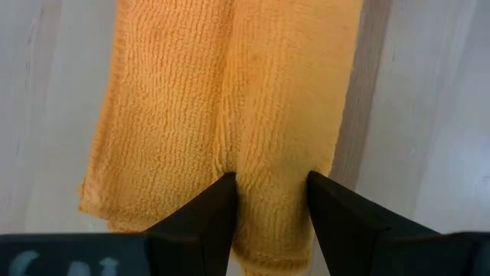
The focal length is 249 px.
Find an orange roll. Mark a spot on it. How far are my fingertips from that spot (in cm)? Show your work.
Where the fingertips would meet: pixel (269, 184), depth ≈ 11.0 cm
Orange roll: pixel (269, 166), depth ≈ 9.2 cm
Forward = object depth - fingertip depth = 9.2 - 11.0 = -1.8 cm
Right of the fingertips ≈ -0.2 cm
Down from the fingertips ≈ -1.0 cm
Total distance = √(forward² + right² + down²) = √((-1.8)² + (-0.2)² + (-1.0)²) = 2.1 cm
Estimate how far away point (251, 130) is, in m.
0.093
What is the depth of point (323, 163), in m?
0.099
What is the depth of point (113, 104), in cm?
10.6
